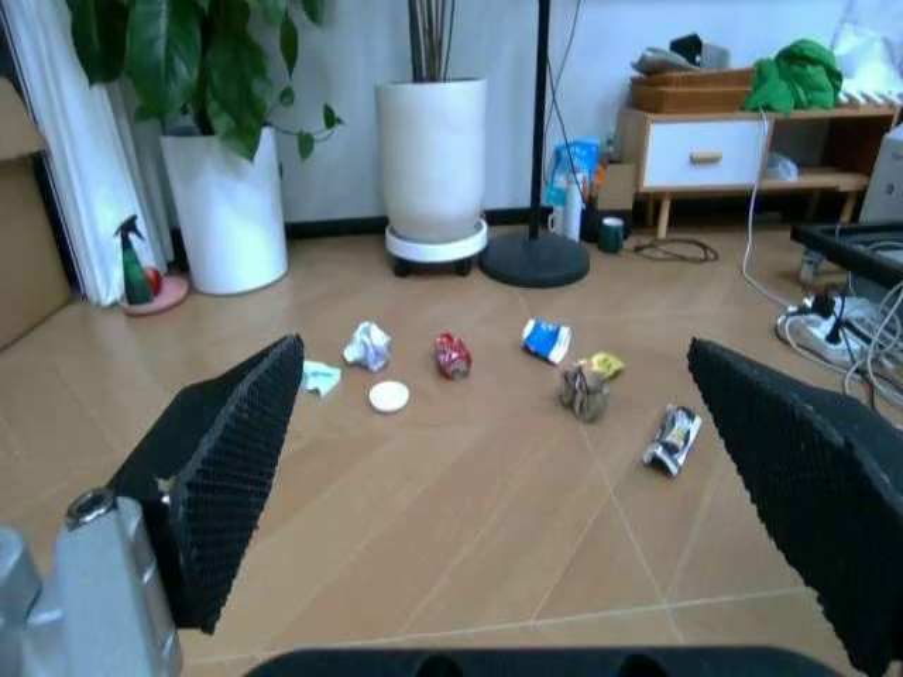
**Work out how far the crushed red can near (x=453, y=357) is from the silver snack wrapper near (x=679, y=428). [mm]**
515 millimeters.

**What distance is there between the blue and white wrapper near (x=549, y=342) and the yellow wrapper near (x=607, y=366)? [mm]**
153 millimeters.

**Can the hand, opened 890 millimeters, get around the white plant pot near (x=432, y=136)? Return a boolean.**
True

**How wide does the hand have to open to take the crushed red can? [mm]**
113 millimeters.

